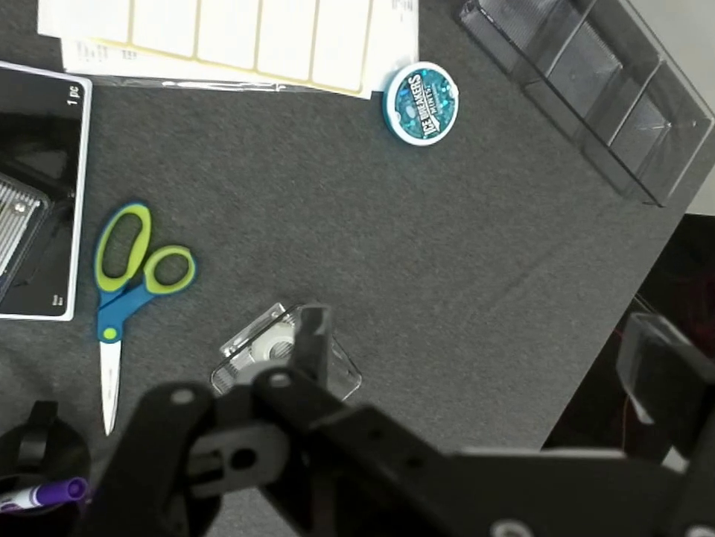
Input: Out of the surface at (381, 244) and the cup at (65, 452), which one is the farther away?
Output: the surface at (381, 244)
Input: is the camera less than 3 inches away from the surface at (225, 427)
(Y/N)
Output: N
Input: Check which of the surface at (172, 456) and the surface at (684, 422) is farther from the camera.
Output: the surface at (684, 422)
